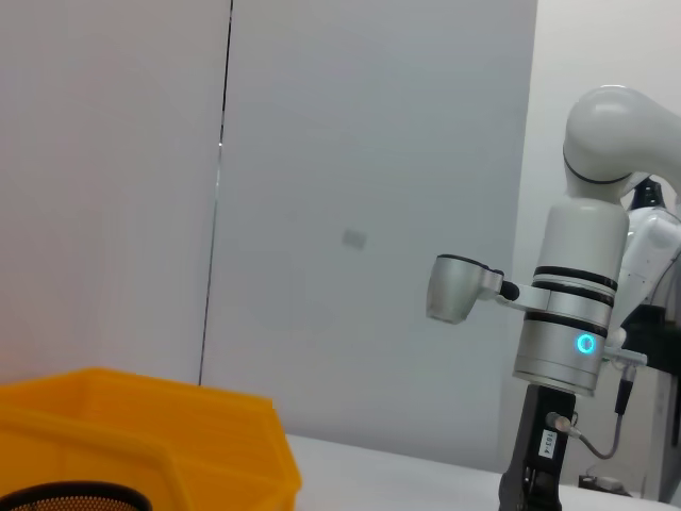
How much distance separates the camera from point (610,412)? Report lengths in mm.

2329

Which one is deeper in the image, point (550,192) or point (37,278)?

point (550,192)

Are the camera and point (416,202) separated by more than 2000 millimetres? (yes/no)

No.

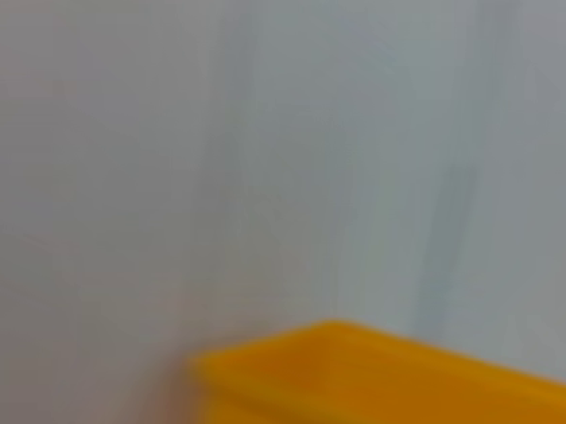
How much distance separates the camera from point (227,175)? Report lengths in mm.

542

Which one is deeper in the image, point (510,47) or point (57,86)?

point (510,47)

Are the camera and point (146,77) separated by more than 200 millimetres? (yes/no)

Yes.

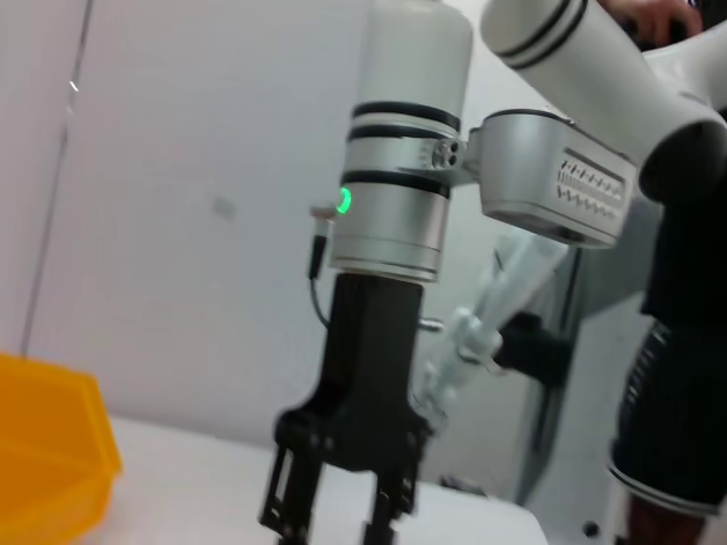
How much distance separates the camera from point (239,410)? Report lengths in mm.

823

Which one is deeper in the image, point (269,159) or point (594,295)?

point (594,295)

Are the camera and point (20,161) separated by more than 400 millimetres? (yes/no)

Yes.

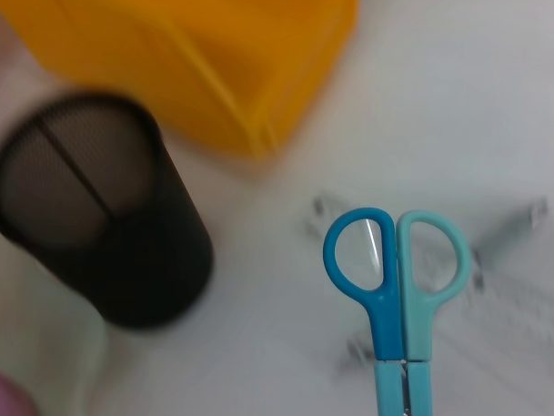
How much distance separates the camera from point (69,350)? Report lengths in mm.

312

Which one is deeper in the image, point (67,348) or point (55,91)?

point (55,91)

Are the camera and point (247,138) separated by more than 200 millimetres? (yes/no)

Yes.

